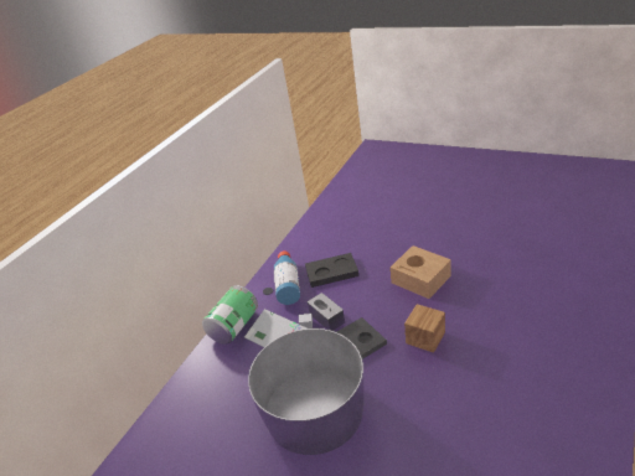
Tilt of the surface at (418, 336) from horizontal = 90 degrees
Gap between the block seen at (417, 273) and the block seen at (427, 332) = 3 inches
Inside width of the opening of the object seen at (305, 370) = 8 inches
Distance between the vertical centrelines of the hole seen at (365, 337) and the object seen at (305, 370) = 7 inches
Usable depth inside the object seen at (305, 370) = 4 inches
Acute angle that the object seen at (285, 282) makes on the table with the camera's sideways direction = 84 degrees
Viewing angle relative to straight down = 54 degrees
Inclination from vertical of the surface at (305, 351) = 5 degrees
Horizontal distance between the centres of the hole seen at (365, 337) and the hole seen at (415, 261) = 9 inches
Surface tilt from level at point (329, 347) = 86 degrees
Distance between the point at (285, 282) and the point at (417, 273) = 11 inches
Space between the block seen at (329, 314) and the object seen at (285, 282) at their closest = 2 inches
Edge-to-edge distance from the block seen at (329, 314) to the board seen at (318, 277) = 3 inches
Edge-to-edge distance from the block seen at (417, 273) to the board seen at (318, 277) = 3 inches
